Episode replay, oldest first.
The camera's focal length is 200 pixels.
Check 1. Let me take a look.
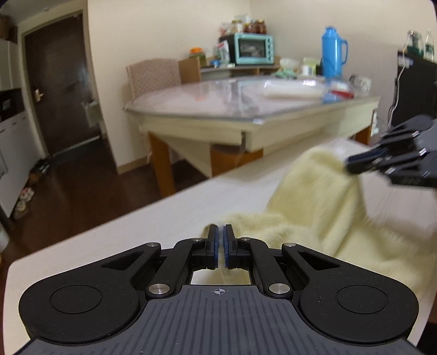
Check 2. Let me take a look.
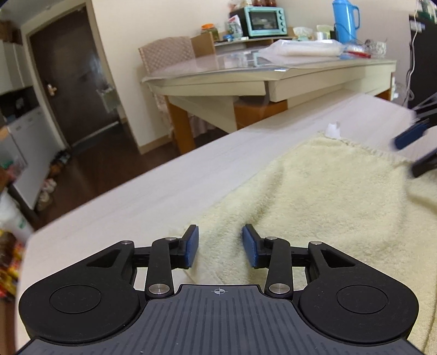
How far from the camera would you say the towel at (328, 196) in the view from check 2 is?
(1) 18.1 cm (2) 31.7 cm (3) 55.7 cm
1

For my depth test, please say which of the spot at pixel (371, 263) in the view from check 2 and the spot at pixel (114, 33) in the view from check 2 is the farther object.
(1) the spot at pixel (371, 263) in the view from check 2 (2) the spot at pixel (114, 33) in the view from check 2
2

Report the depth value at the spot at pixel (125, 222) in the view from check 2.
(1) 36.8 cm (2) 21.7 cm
2

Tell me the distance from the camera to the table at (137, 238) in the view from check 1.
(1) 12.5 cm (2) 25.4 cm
2

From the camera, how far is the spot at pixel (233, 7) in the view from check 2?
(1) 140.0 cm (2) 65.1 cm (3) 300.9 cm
1

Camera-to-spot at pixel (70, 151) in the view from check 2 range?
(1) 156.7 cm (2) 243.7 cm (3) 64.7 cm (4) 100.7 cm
2

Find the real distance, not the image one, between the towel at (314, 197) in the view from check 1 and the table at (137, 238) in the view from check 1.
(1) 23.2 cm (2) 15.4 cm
1

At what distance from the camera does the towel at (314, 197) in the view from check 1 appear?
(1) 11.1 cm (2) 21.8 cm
2

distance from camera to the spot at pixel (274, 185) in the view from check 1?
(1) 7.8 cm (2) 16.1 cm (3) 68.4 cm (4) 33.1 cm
4

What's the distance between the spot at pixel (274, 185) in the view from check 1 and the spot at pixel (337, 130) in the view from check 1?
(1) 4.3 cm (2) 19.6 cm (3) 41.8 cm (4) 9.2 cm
3

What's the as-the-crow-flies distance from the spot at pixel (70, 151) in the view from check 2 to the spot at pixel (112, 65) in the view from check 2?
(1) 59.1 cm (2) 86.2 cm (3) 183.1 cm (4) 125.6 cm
3

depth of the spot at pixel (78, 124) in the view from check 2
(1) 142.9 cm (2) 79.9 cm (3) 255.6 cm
3

